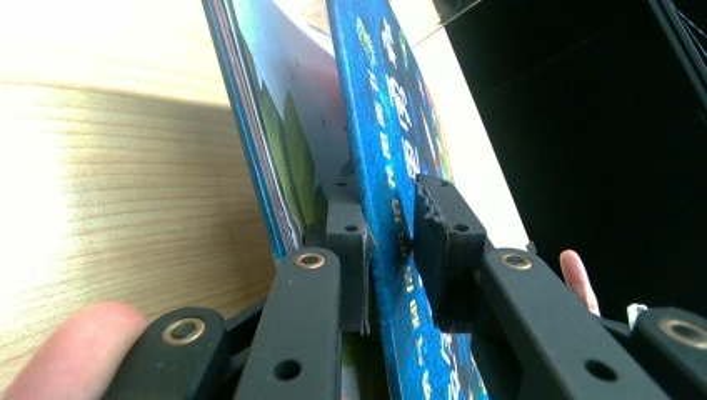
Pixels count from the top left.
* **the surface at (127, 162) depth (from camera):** 143 mm
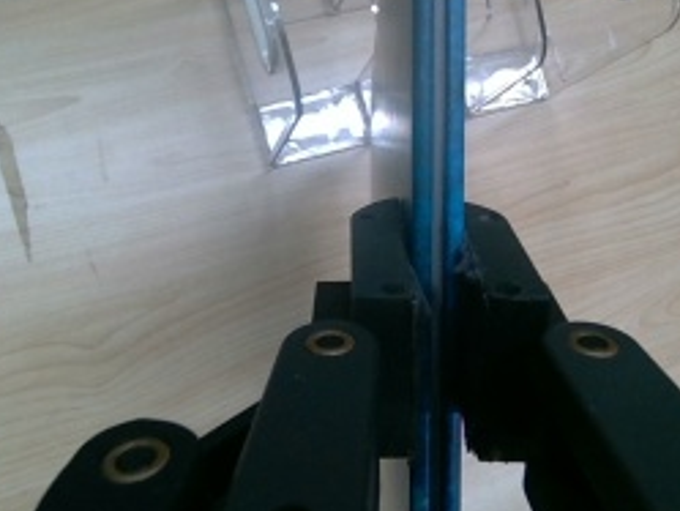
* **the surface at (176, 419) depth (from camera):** 402 mm
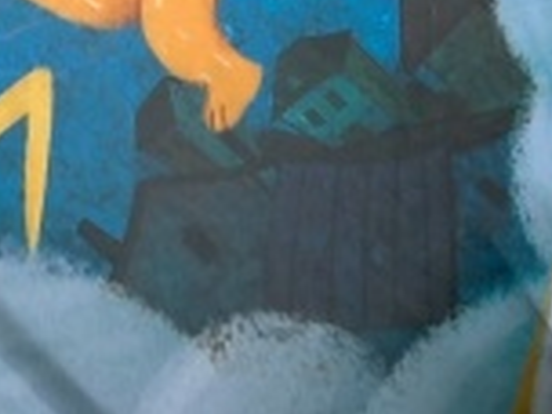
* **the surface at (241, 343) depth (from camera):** 70 mm
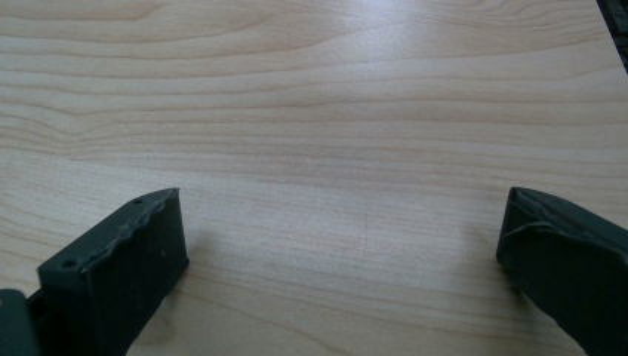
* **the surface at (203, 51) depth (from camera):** 137 mm
